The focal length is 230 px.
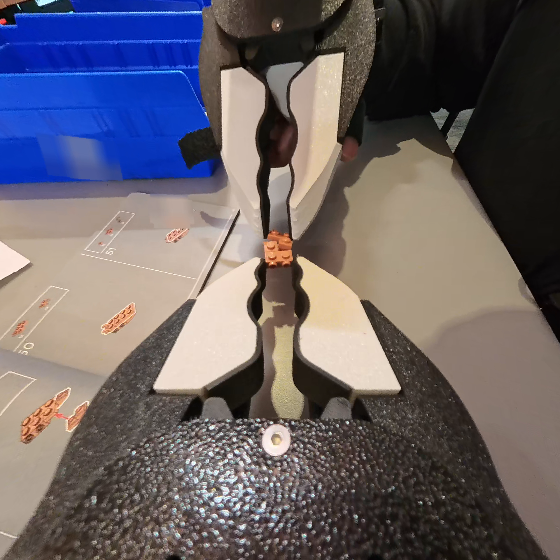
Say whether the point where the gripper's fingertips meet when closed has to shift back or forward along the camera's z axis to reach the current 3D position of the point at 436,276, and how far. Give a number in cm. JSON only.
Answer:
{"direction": "forward", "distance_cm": 6.3}

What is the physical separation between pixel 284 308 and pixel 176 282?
0.094 m

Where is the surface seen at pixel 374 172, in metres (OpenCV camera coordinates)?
(0.116, -0.133, 0.289)

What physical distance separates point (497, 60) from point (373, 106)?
0.390 feet

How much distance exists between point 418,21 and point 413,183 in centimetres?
15.4

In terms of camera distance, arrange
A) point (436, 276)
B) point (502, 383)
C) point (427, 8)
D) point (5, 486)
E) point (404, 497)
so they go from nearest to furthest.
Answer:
1. point (404, 497)
2. point (5, 486)
3. point (502, 383)
4. point (436, 276)
5. point (427, 8)

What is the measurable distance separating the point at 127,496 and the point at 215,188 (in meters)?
0.274

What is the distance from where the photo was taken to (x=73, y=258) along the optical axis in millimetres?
213

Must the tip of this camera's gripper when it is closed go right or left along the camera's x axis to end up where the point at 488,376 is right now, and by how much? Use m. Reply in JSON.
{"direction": "right", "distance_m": 0.144}

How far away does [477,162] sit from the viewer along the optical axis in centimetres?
25.9

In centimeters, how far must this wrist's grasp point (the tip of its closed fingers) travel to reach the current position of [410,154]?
28.7

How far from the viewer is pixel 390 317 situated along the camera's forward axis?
7.28 inches

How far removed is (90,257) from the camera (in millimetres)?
213

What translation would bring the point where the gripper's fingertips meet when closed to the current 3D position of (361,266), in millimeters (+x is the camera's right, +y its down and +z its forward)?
(74, -1, 69)

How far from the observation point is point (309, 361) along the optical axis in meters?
0.069

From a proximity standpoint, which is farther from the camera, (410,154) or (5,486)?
(410,154)

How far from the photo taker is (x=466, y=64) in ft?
0.816

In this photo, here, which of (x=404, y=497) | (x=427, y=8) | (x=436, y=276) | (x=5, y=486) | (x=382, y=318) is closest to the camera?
(x=404, y=497)

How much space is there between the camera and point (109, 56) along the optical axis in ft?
1.075

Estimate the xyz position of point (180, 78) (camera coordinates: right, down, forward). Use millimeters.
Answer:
(-83, -167, 195)

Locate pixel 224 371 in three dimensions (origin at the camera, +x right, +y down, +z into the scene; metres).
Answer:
(-0.016, 0.026, 0.067)

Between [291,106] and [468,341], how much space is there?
0.199 metres

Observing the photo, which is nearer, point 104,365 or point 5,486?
point 5,486

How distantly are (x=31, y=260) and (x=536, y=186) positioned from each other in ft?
1.443

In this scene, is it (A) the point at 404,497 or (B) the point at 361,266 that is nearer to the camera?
(A) the point at 404,497

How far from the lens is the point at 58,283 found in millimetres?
197

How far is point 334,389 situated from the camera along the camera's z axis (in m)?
0.064
